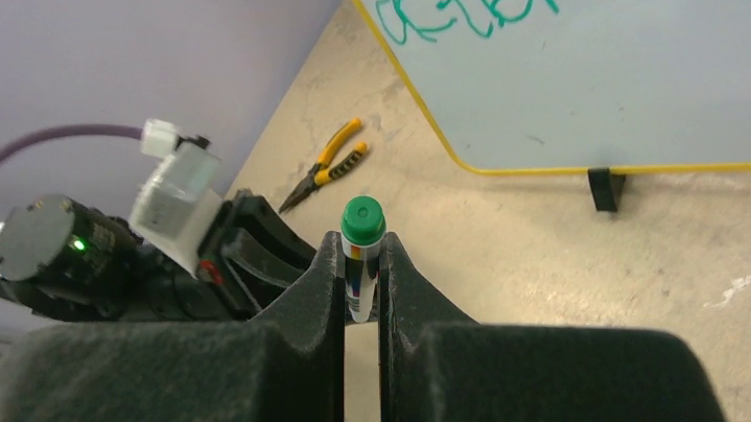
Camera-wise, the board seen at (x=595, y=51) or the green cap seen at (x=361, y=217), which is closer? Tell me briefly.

Should be the green cap.

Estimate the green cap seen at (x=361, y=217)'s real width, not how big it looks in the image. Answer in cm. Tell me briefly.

Just about 1.1 centimeters.

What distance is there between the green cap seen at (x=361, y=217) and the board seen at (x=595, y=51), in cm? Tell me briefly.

roughly 19.4 centimeters

